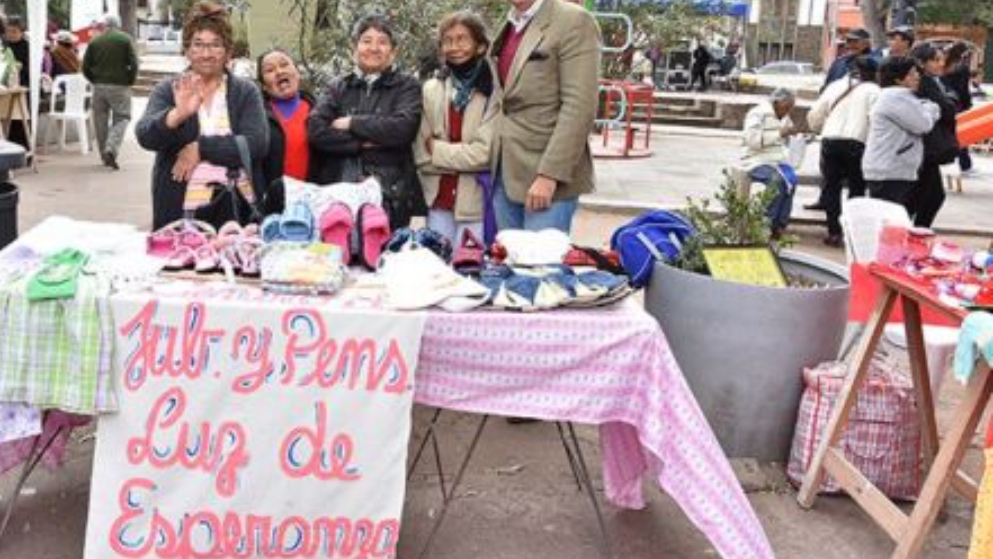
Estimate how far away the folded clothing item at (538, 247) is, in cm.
316.4
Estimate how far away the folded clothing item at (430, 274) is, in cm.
281.2
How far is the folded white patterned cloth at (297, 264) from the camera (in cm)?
286.1
